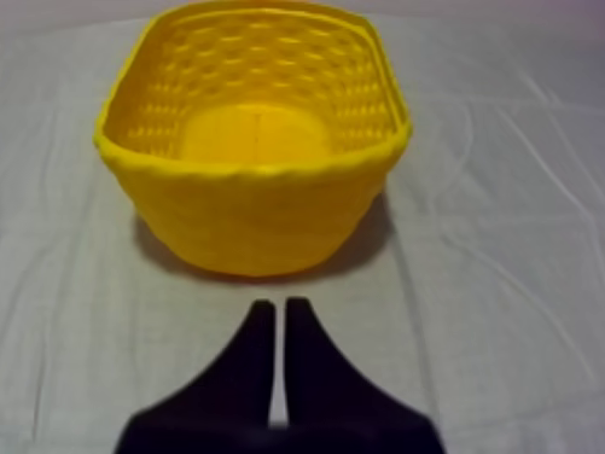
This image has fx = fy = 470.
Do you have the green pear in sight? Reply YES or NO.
NO.
Find the basket. Give the pixel, then the depth in inches.
252,145, 15.2 inches
What distance separates pixel 58,242 from the camera, in inches?
12.3 inches.
